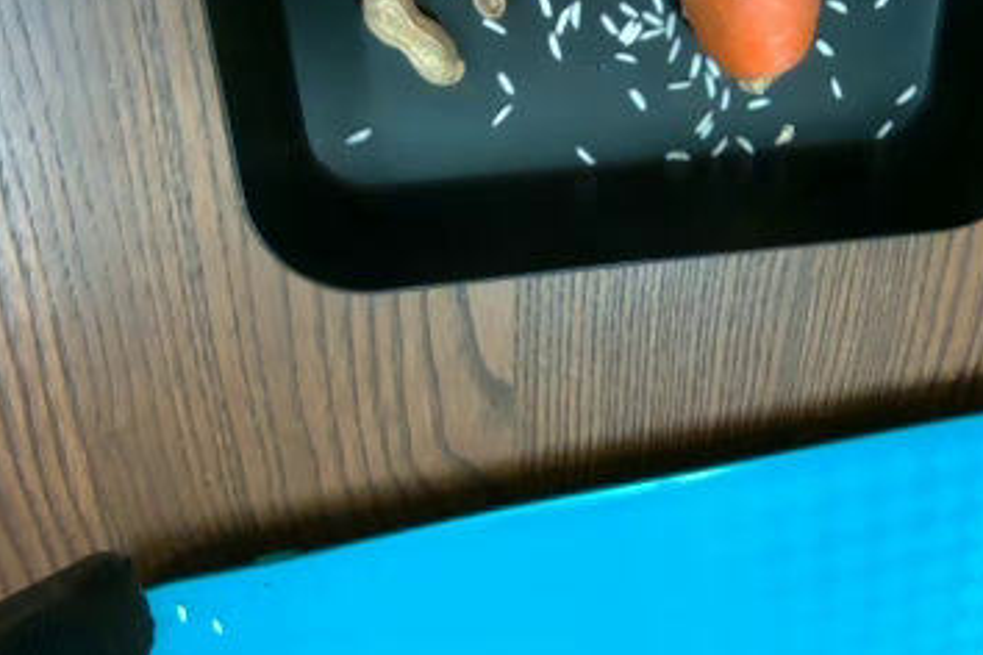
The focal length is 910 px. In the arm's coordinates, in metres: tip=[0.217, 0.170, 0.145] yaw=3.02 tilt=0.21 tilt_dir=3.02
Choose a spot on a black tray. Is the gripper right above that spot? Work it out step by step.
Black tray: at (473, 201)
Going straight down, the gripper lands at: (450, 161)
Offset right in the image ≈ 0.004 m
Offset up in the image ≈ -0.010 m
Image right, in the arm's axes = (cos(yaw), sin(yaw)) = (cos(3.02), sin(3.02)) = (-0.993, 0.121)
Image up, in the arm's axes = (-sin(yaw), cos(yaw)) = (-0.121, -0.993)
Move = offset right × image right + offset up × image up = 0.004 × (-0.993, 0.121) + (-0.010) × (-0.121, -0.993) = (-0.003, 0.010) m
Goal = tip + move = (0.217, 0.170) + (-0.003, 0.010) = (0.214, 0.180) m
Distance to move = √((-0.003)² + 0.010²) = 0.010 m
Lined up (within 0.02 m)? 0.010 < 0.02, so yes
